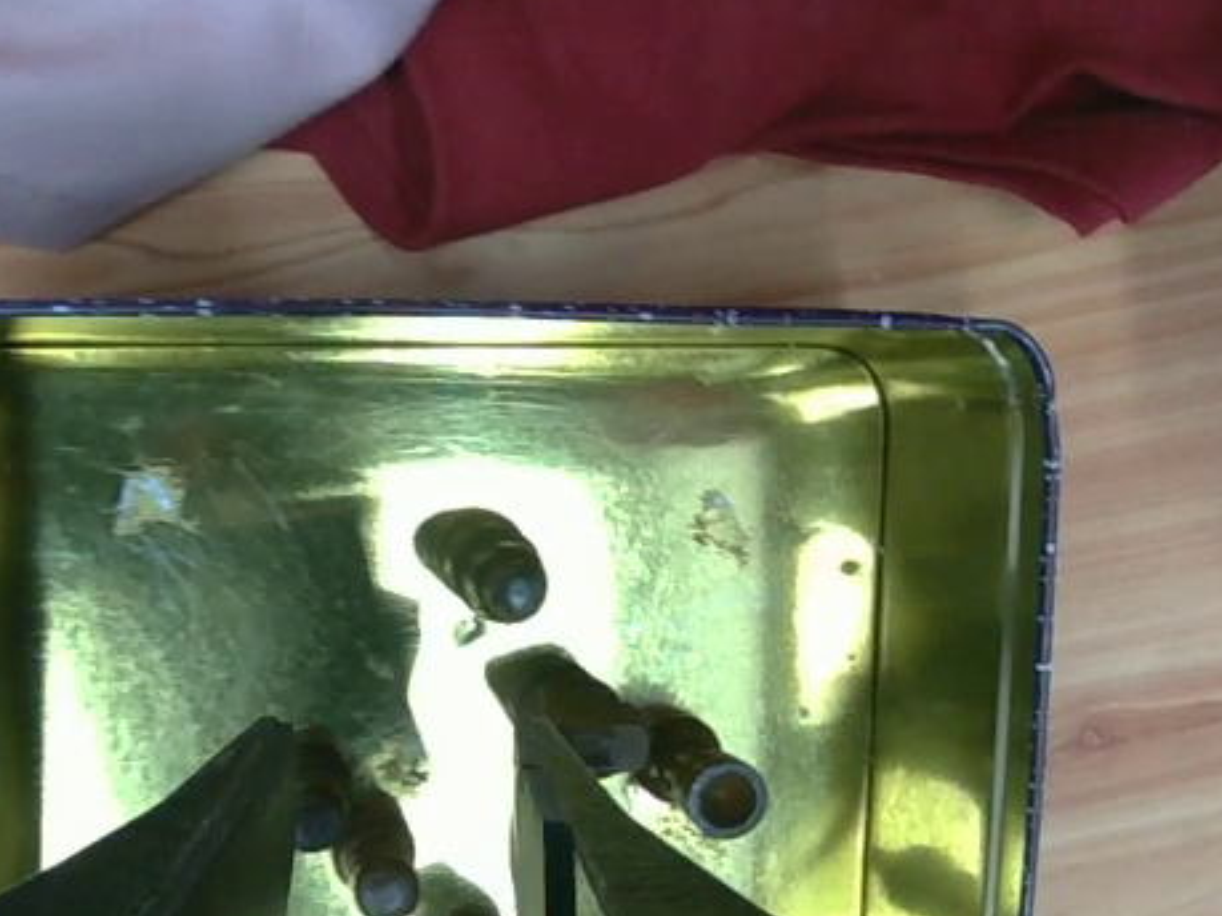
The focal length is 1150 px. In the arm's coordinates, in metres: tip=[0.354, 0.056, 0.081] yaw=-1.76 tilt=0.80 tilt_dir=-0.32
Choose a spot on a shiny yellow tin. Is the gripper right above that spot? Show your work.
Shiny yellow tin: pixel (131, 480)
Where the gripper would land: (374, 685)
Offset right in the picture ~ -0.041 m
Offset up in the picture ~ 0.036 m
Picture right, in the arm's axes = (cos(yaw), sin(yaw)) = (cos(-1.76), sin(-1.76)) = (-0.188, -0.982)
Picture up, in the arm's axes = (-sin(yaw), cos(yaw)) = (0.982, -0.188)
Move = offset right * picture right + offset up * picture up = -0.041 * (-0.188, -0.982) + 0.036 * (0.982, -0.188) = (0.043, 0.033) m
Target = tip + move = (0.354, 0.056) + (0.043, 0.033) = (0.397, 0.089) m
Length of the move = sqrt(0.043**2 + 0.033**2) = 0.054 m
Lined up (within 0.02 m)? 0.054 >= 0.02, so no
